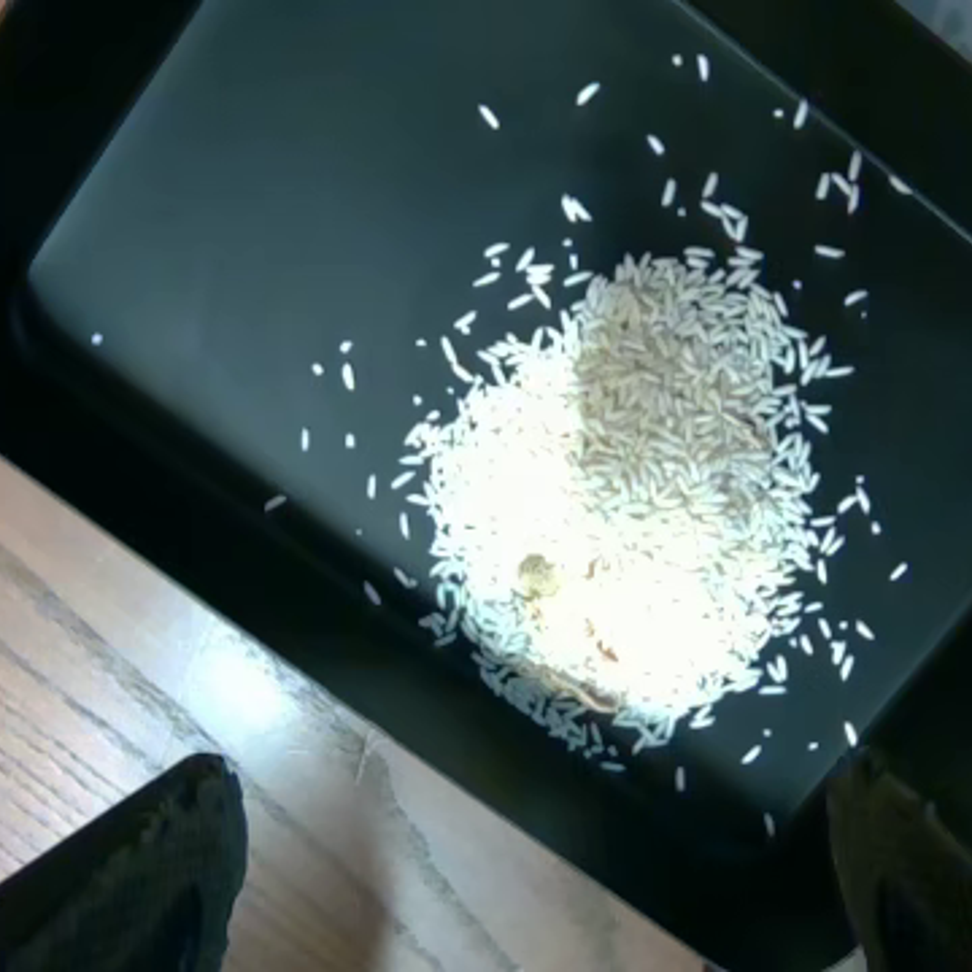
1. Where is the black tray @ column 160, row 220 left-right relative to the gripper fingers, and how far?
Left 93 mm
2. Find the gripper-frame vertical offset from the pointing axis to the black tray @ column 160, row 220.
Up 36 mm
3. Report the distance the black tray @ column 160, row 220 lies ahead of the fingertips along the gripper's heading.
Approximately 156 mm
